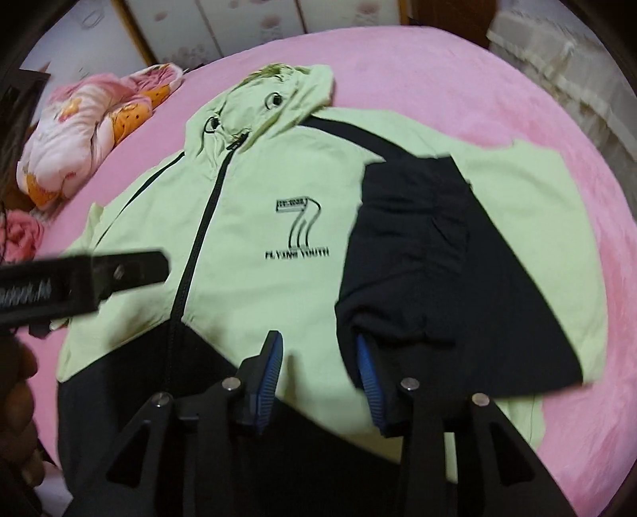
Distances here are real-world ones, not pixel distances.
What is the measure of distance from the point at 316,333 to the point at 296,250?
2.62 inches

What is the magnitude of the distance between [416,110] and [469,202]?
18.1 cm

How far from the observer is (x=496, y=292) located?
0.130m

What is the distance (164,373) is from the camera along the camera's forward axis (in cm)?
16.2

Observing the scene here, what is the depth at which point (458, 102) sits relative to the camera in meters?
0.252

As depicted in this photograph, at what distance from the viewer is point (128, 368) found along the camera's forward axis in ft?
0.554

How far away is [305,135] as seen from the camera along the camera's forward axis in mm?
248

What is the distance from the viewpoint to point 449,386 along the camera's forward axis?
0.117m

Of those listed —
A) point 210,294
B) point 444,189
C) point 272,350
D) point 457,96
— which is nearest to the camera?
point 272,350

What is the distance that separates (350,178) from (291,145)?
9.1 centimetres

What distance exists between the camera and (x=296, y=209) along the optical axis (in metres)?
0.207

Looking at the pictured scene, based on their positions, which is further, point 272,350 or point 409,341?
point 409,341

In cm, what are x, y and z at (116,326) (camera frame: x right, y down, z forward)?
(-22.0, 5.9, 19.3)

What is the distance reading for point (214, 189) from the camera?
0.825 ft

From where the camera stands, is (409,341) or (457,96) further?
(457,96)

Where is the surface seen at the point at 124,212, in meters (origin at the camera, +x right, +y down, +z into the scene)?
(-0.298, -0.092, 0.280)

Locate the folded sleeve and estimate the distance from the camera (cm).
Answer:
(418, 259), 14.8 cm

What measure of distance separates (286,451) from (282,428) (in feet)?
0.054
